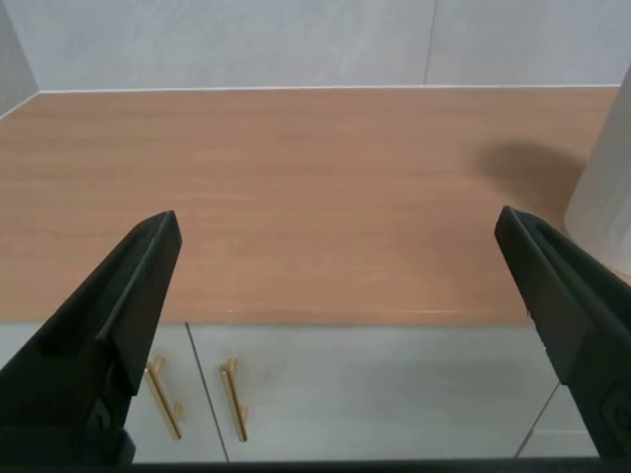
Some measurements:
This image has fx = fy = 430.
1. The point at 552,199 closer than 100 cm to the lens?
Yes.
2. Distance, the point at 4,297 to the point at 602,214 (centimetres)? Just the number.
59.2
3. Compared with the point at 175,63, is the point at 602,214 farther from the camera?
No.
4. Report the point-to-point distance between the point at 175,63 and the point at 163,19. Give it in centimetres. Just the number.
8.1
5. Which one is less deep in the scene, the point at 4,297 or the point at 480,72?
point at 4,297
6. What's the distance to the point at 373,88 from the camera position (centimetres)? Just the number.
86.3
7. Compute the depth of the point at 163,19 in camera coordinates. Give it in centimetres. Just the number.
78.2
